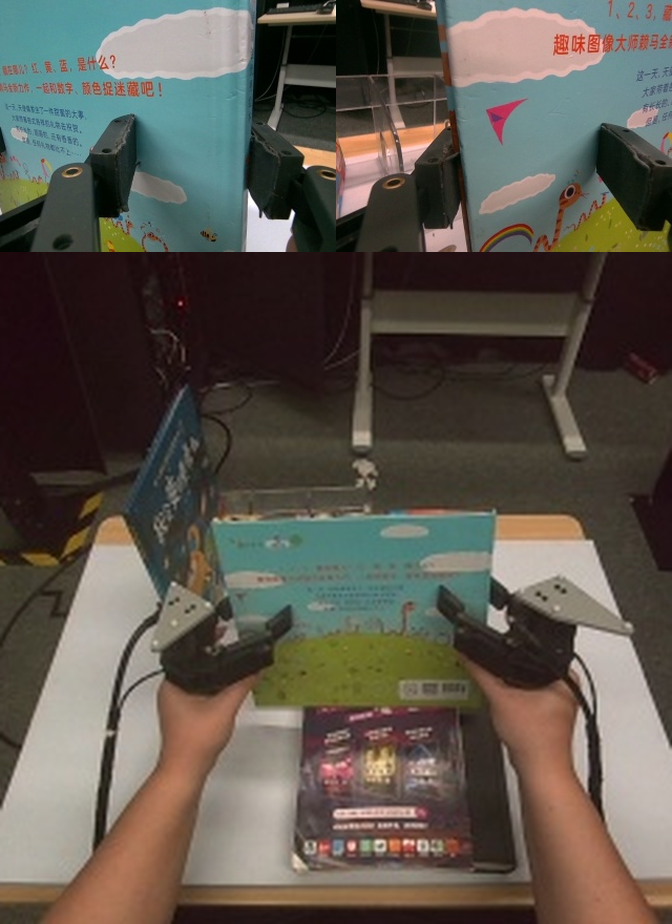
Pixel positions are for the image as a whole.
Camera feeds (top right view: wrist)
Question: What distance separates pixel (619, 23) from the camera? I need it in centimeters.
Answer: 8.5cm

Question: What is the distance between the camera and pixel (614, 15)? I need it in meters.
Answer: 0.083m

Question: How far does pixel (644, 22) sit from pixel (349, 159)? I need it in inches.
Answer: 14.0in

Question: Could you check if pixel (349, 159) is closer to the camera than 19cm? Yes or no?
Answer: no

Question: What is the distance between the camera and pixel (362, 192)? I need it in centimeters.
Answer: 28.1cm

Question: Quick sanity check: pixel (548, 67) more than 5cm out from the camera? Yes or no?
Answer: yes

